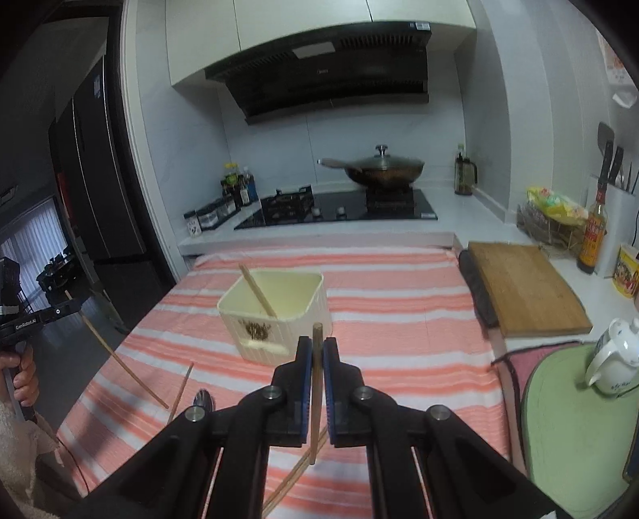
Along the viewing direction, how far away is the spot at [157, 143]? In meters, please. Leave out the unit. 0.780
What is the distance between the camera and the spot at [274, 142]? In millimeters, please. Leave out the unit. 1219
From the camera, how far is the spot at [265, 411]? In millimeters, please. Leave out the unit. 65
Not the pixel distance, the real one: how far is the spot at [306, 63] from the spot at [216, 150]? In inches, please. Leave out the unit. 25.9
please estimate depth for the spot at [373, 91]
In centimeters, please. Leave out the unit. 90.0
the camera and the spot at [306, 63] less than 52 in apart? Yes.
